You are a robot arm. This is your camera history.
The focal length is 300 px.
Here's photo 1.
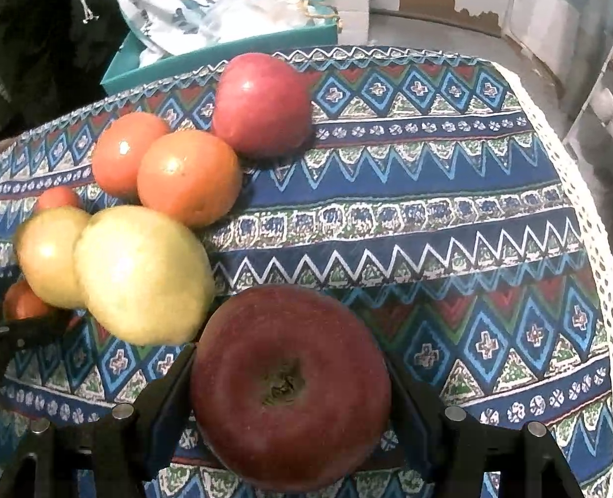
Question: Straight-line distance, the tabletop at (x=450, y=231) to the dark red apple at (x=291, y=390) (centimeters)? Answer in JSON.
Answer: {"value_cm": 14.4}

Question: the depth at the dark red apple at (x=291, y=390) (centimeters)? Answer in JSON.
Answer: {"value_cm": 7.5}

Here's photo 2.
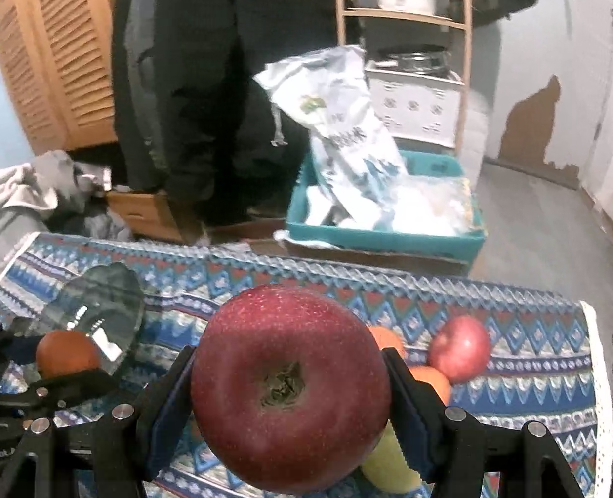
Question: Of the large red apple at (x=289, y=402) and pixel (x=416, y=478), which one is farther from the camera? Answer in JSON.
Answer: {"value": "pixel (x=416, y=478)"}

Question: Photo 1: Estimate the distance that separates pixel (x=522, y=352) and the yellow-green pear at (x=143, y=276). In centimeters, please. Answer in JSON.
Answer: {"value_cm": 19.9}

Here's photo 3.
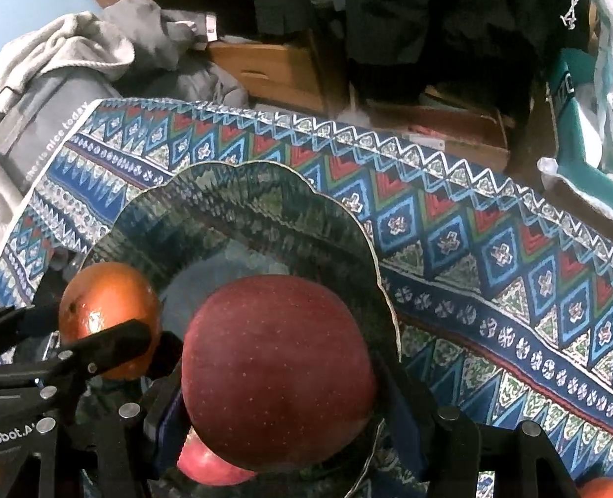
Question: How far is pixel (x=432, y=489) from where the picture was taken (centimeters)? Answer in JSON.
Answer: {"value_cm": 4.5}

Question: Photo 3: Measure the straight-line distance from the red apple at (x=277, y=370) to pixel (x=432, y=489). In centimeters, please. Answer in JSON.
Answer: {"value_cm": 4.8}

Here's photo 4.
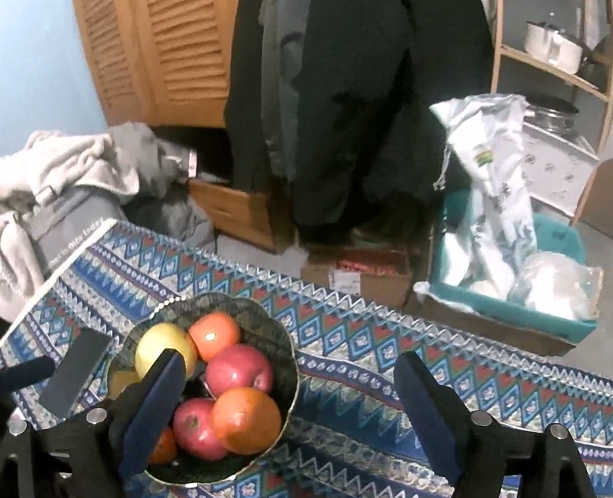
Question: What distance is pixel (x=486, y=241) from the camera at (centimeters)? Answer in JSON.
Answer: {"value_cm": 47.1}

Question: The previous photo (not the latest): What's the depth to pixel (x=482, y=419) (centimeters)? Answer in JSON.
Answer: {"value_cm": 12.3}

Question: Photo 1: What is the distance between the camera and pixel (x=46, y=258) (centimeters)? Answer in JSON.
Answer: {"value_cm": 12.8}

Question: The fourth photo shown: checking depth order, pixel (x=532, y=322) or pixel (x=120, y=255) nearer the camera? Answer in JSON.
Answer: {"value": "pixel (x=532, y=322)"}

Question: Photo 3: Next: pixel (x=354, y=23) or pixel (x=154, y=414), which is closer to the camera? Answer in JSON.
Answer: {"value": "pixel (x=154, y=414)"}

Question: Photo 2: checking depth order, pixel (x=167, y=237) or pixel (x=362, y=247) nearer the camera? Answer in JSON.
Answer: {"value": "pixel (x=362, y=247)"}

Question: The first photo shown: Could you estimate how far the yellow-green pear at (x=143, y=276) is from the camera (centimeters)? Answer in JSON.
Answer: {"value_cm": 11.7}

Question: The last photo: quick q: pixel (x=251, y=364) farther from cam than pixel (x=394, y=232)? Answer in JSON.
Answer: {"value": false}

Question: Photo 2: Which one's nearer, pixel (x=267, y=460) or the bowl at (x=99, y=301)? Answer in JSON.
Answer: {"value": "pixel (x=267, y=460)"}

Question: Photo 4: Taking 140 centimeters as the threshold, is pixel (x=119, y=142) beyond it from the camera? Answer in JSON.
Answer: {"value": false}

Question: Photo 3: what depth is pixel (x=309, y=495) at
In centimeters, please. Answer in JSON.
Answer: {"value_cm": 12.6}

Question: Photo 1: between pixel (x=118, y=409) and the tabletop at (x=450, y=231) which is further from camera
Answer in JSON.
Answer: {"value": "tabletop at (x=450, y=231)"}

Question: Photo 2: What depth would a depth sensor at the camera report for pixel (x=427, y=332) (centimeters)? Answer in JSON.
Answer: {"value_cm": 33.9}

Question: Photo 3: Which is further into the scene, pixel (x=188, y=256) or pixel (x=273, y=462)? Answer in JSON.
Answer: {"value": "pixel (x=188, y=256)"}

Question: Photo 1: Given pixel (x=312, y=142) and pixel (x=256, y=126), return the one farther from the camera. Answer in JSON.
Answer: {"value": "pixel (x=312, y=142)"}

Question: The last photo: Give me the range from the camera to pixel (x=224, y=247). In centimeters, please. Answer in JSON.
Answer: {"value_cm": 103.3}

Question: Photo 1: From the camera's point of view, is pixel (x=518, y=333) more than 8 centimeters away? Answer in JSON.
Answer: {"value": true}

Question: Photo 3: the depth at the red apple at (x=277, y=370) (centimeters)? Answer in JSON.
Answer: {"value_cm": 7.1}

